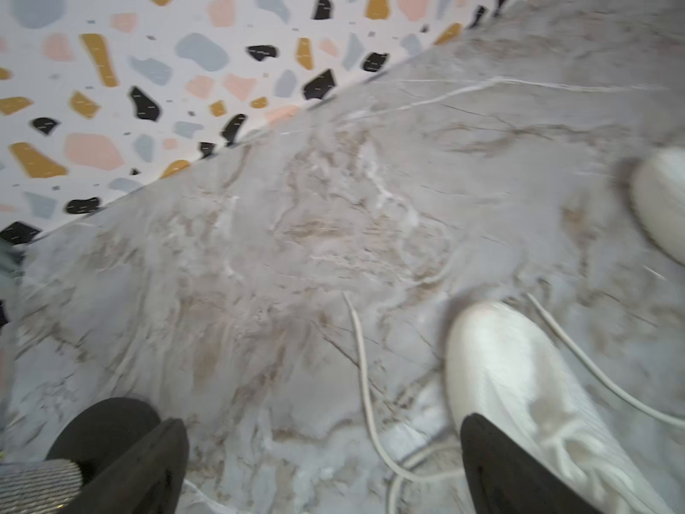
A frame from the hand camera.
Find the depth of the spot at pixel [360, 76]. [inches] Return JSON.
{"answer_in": 18.8}

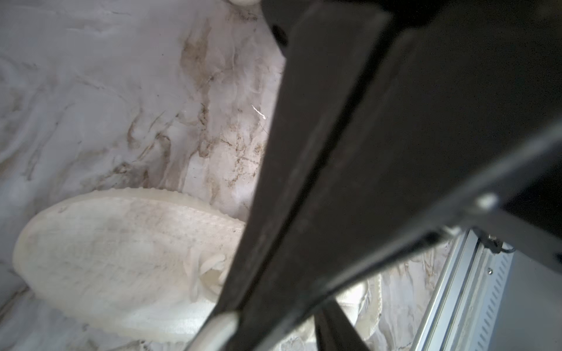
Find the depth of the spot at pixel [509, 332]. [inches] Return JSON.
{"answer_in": 12.3}

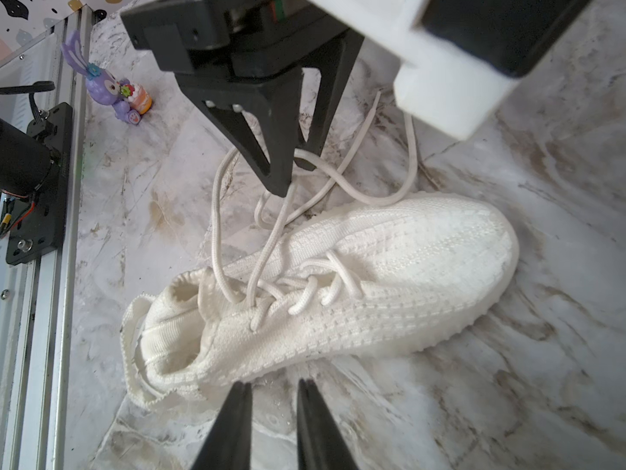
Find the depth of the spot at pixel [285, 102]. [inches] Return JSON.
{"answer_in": 4.7}

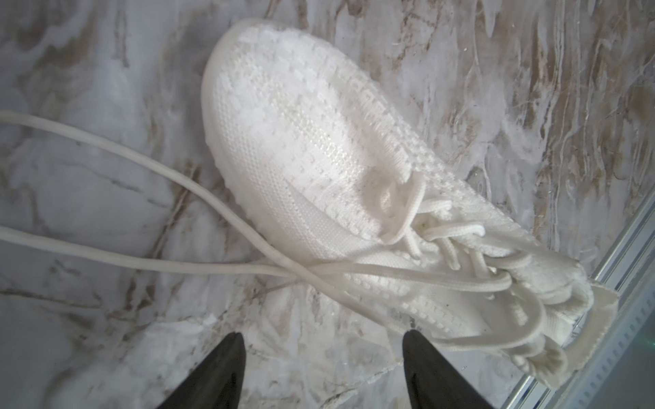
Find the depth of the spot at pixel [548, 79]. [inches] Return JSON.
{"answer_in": 6.5}

